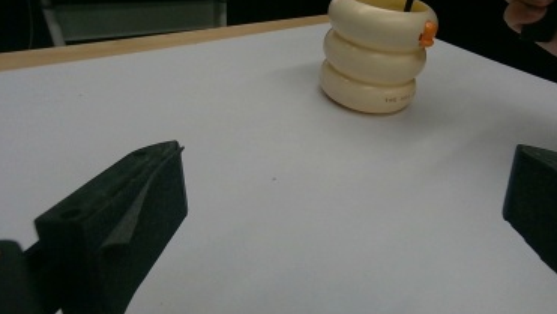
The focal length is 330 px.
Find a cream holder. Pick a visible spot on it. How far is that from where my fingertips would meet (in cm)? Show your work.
Where the fingertips would meet: at (339, 160), depth ~ 11.4 cm
Cream holder: at (377, 38), depth ~ 27.8 cm
Ahead = object depth - fingertip depth = 27.8 - 11.4 = 16.4 cm
Right of the fingertips ~ 4.7 cm
Down from the fingertips ~ -9.3 cm
Straight-line distance = sqrt(ahead**2 + right**2 + down**2) = sqrt(16.4**2 + 4.7**2 + (-9.3)**2) = 19.4 cm
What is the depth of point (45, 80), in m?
0.30
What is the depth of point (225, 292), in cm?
16.4
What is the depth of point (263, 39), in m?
0.47
